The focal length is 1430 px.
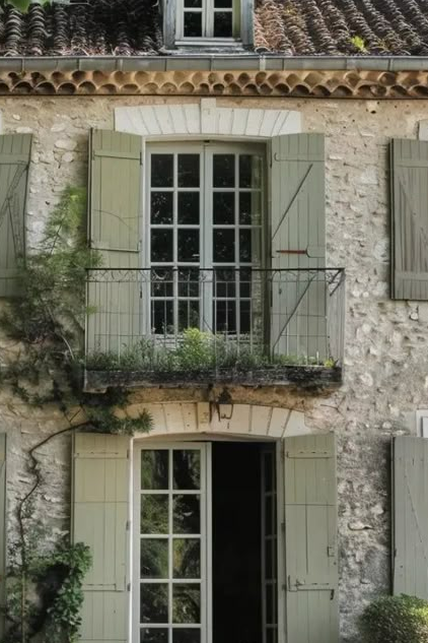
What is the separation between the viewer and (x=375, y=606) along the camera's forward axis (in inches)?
424

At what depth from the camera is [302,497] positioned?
11.2 m

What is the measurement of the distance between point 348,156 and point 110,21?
2722 mm

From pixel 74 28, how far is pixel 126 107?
4.34ft

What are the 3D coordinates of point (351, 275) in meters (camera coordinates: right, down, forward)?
(1.10, -0.36, 11.55)

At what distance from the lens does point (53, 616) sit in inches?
424

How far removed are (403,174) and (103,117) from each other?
8.07 feet

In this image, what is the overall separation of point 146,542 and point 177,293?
6.61 ft

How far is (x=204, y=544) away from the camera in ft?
37.5

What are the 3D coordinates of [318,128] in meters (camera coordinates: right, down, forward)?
(0.85, -1.56, 11.77)

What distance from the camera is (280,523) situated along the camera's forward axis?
11.2 metres

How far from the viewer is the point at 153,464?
11565mm

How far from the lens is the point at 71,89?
11.6m

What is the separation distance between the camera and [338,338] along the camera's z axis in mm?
11258

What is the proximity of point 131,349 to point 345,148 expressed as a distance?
2441mm

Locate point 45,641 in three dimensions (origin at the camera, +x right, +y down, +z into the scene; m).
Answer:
(-1.29, 2.45, 10.85)

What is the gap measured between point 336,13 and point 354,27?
66cm

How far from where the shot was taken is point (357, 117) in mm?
11818
